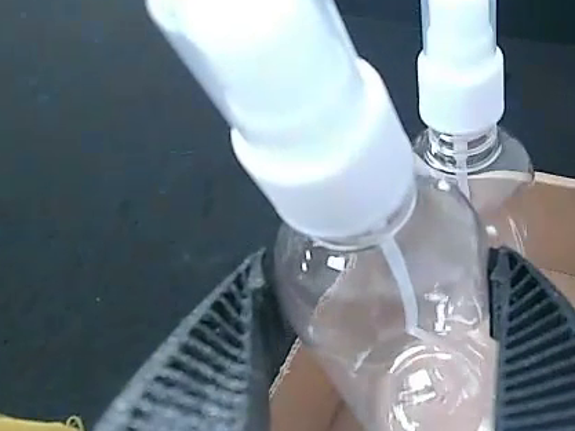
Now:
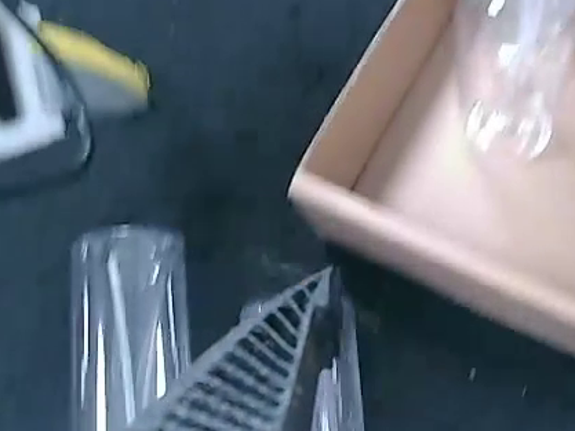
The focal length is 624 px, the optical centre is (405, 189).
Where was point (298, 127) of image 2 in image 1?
out of view
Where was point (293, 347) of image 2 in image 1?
on the gripper
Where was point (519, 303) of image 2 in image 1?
out of view
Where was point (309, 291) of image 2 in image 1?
on the gripper
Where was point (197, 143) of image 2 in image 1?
out of view
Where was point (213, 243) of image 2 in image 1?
out of view
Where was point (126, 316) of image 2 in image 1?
out of view
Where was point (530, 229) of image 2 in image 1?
out of view
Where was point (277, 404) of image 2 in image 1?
on the gripper
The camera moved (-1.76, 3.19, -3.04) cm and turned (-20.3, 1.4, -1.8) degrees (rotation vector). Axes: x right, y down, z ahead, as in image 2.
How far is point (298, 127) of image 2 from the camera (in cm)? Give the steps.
Same point in image 1: out of view, so can't triangulate
Depth: about 28.1 cm
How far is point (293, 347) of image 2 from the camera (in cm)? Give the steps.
Same point in image 1: it moves with the camera, so can't triangulate
Depth: about 10.7 cm
